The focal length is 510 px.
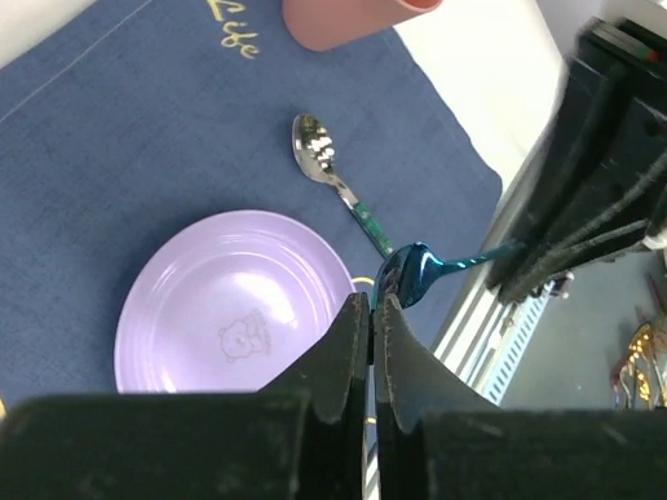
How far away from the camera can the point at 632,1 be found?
18.1cm

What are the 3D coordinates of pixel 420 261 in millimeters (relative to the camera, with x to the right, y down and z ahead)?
(29, 4, 167)

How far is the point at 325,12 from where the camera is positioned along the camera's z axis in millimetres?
395

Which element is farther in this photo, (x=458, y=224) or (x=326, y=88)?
(x=458, y=224)

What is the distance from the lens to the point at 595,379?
0.74 metres

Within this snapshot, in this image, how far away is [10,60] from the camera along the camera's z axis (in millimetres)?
321

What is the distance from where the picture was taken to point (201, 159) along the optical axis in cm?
38.8

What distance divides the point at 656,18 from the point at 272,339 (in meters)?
0.33

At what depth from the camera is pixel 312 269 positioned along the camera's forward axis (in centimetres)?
42.9

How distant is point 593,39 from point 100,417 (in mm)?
220

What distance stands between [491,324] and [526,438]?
0.59m

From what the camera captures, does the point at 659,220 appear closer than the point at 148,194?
Yes

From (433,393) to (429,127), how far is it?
1.626 feet

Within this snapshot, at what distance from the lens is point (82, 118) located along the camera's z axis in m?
0.34

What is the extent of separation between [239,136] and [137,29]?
0.10 meters

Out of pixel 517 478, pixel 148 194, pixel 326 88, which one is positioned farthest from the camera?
pixel 326 88

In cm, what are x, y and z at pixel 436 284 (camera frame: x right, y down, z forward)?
(11.1, 3.7, 53.7)

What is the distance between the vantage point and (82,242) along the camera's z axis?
13.31 inches

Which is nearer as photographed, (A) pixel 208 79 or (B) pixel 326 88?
(A) pixel 208 79

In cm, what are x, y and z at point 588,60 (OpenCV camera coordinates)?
(10.2, -7.6, 19.3)

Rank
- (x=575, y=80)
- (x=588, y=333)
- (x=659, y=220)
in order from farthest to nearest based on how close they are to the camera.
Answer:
(x=588, y=333), (x=659, y=220), (x=575, y=80)

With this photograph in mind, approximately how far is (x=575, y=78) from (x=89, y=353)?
32.2 centimetres

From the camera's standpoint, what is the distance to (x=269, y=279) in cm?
41.3
